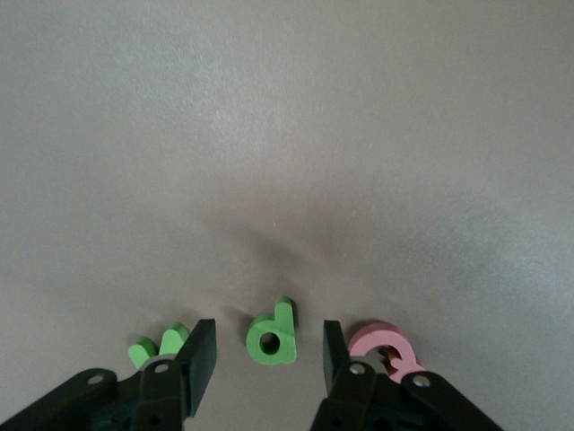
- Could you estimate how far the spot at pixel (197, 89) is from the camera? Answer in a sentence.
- Along the camera's viewing axis, the spot at pixel (197, 89) is 16.1 centimeters out.
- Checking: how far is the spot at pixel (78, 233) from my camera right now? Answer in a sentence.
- The range from the camera to the spot at pixel (78, 233) is 17.4 centimeters.
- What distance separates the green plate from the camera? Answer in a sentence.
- This image doesn't seem to have a green plate in it.
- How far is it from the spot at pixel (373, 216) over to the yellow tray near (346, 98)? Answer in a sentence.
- This photo doesn't show any yellow tray.
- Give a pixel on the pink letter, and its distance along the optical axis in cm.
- (387, 342), 16.8 centimeters
